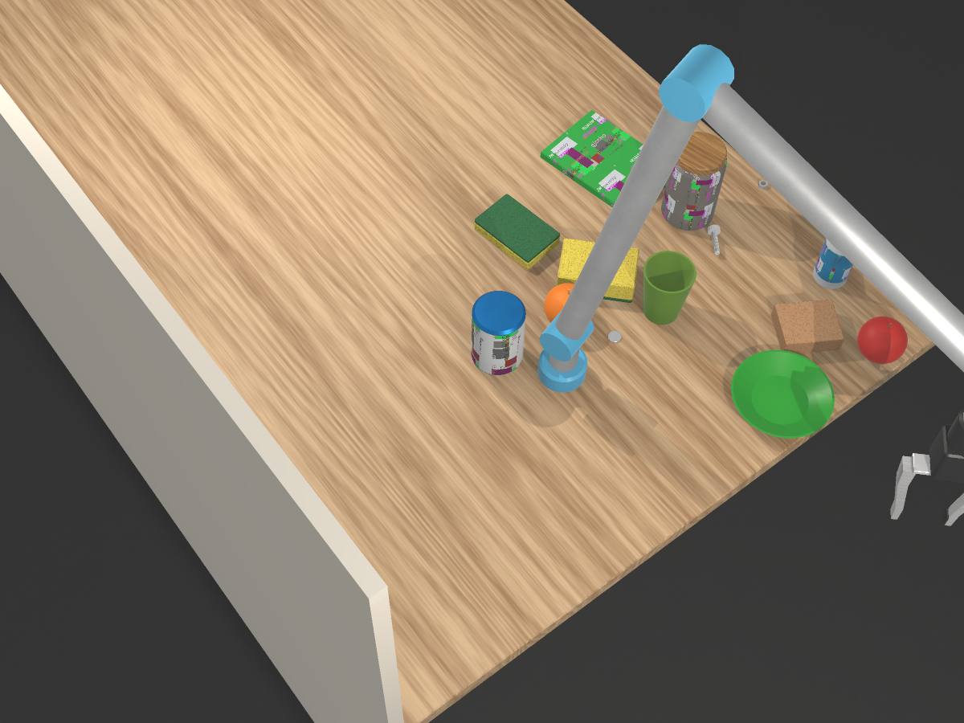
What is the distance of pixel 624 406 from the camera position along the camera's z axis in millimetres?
1795

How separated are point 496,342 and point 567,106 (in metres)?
0.543

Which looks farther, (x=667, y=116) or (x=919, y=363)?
(x=919, y=363)

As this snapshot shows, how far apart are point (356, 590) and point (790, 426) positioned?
2.726ft

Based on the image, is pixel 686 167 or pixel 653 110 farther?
pixel 653 110

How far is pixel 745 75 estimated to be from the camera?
299.1 centimetres

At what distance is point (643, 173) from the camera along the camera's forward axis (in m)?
1.366

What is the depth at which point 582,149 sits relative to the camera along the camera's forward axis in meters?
2.032

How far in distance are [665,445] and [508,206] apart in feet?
1.484

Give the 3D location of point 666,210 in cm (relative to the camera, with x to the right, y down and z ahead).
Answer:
(28.1, -23.1, 195.1)

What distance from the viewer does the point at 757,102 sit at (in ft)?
9.667

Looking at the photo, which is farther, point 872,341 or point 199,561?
point 199,561

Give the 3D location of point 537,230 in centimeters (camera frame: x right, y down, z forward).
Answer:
(8.3, -19.6, 192.9)

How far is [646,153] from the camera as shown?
1.343m

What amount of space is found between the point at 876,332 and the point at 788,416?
172mm

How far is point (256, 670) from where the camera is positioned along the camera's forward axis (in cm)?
221.2

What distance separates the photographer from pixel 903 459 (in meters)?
1.441
